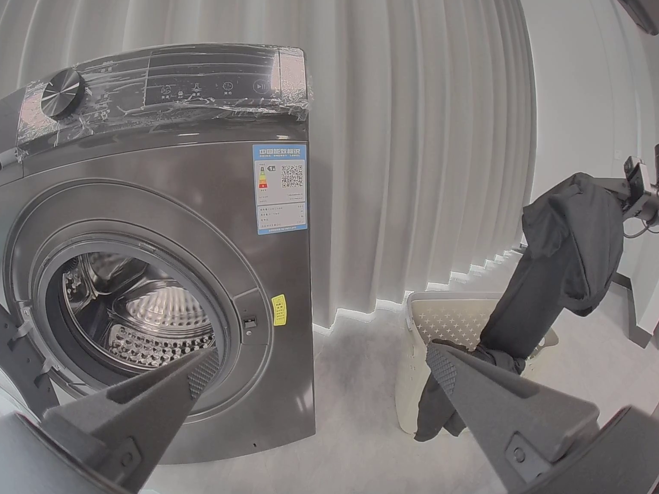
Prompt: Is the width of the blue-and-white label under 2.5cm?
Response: No.

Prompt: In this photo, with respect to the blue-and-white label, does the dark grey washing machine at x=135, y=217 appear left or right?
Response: left

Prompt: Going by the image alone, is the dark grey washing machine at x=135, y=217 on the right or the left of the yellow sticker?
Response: left

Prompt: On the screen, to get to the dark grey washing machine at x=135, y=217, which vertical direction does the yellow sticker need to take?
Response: up

